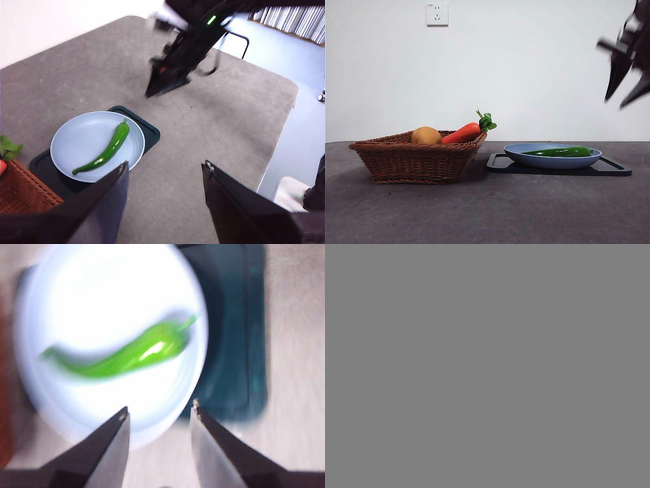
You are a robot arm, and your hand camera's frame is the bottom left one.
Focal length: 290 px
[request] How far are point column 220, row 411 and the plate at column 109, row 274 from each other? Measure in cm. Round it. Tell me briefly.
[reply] ~16 cm
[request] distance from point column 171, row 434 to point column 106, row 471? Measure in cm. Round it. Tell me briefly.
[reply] 18 cm
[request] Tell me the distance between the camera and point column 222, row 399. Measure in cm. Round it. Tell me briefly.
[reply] Somewhere near 24 cm.
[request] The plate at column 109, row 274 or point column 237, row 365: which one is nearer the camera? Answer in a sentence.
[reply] Point column 237, row 365 is closest.
